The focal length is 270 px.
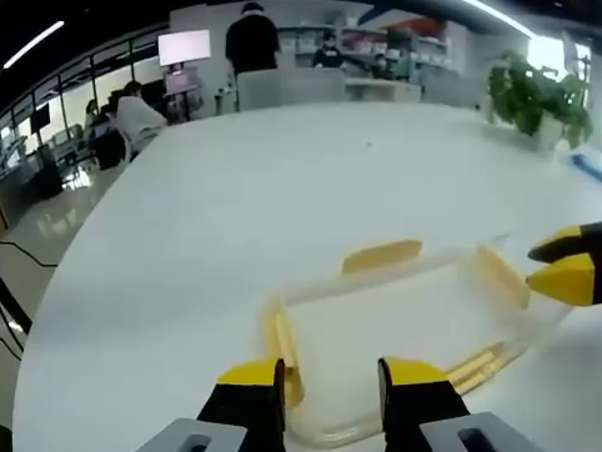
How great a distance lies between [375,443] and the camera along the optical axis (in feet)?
0.305

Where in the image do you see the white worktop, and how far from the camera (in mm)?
[236, 221], 272 mm

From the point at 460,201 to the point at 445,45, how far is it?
19.704 feet

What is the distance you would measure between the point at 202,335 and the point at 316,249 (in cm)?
11.7

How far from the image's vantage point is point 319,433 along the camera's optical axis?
0.334 feet

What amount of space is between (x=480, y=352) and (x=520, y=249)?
0.143 metres

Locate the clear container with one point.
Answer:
(405, 342)

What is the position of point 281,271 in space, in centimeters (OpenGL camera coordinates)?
(-1.5, -3.5, -20.5)

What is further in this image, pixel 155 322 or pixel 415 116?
pixel 415 116

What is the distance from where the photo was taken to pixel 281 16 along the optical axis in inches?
142.93

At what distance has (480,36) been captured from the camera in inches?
144.59

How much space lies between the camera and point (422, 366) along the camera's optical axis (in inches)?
3.30

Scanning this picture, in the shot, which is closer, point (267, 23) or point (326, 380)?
point (326, 380)

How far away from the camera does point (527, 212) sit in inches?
9.81

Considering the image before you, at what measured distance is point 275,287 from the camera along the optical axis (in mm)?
191

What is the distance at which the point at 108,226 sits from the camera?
29.4 cm

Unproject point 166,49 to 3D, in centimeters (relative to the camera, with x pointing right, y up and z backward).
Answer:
(-140.1, 175.6, -195.4)

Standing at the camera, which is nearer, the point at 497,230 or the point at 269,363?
the point at 269,363

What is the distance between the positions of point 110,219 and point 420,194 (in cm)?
42.3
